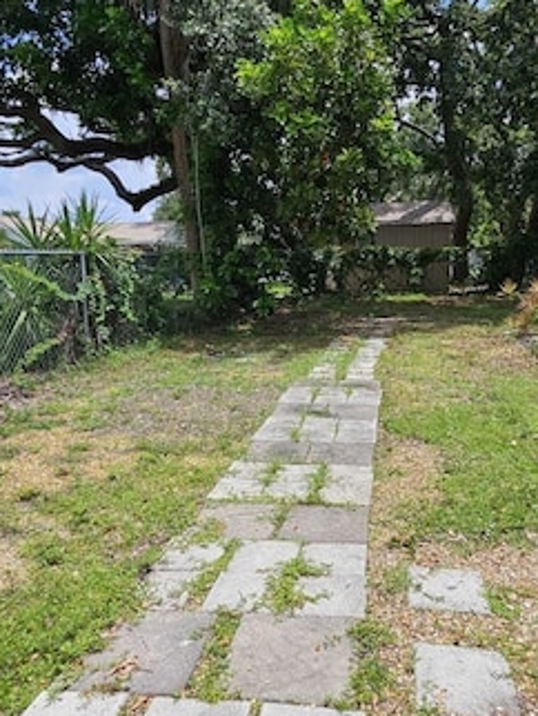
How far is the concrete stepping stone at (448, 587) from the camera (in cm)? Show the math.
Edge pixels: (407, 590), (485, 595)
Real size ~ 31.4 cm
Size in the image = sqrt((485 - 407)**2 + (595 - 590)**2) = 78 px
Focal length ~ 600 px
Depth = focal length * real size / size in the image = 600 * 31.4 / 78 = 241.5 cm
